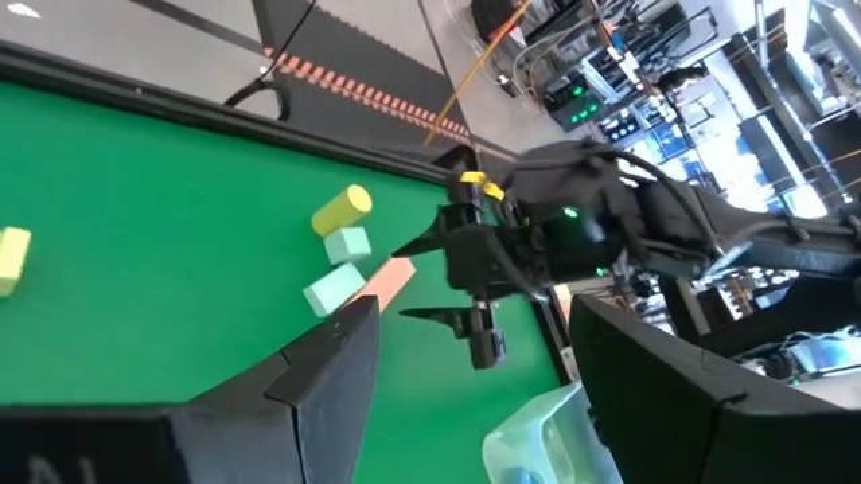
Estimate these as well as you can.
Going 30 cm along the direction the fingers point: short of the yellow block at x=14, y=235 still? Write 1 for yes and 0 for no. 0
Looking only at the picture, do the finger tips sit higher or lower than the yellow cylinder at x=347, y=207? lower
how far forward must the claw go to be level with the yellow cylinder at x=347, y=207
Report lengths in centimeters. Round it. about 29 cm
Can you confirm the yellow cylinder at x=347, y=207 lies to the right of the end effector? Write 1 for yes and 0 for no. 0
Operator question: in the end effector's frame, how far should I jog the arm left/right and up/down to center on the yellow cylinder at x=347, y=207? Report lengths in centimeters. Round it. 9 cm left / 5 cm down
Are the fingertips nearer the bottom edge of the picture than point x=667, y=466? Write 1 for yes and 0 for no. 0
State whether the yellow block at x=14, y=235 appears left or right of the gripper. left
